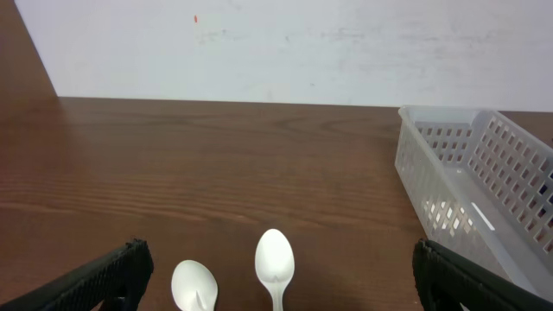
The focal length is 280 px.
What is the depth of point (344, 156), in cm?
43.8
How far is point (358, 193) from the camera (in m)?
0.36
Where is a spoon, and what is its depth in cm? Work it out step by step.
Location: (273, 251)
Endpoints: (256, 269), (294, 269)
Span in the image = 294 - 256 = 38 px
Physical span ≈ 3.5 cm
Depth = focal length · physical span / span in the image = 280 · 3.5 / 38 = 25.8 cm
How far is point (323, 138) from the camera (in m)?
0.48
